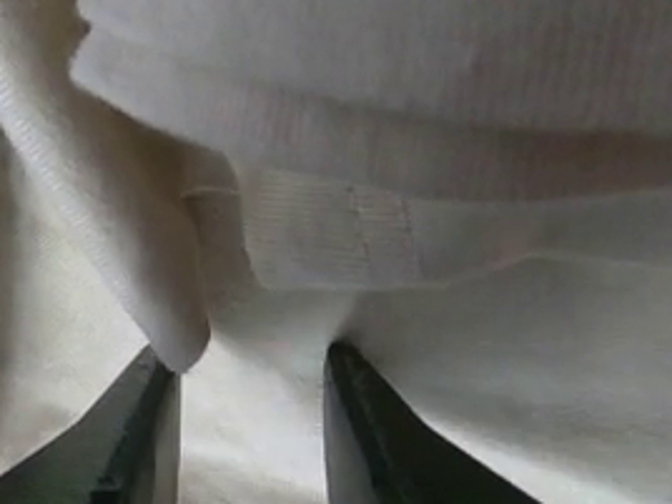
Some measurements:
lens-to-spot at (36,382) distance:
19.0 cm
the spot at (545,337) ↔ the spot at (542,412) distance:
1.5 cm
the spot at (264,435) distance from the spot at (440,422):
4.0 cm
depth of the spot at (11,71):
10.2 cm
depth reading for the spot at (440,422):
14.4 cm
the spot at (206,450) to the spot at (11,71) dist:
10.3 cm
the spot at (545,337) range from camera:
12.3 cm
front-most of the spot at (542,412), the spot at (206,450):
The spot at (542,412)
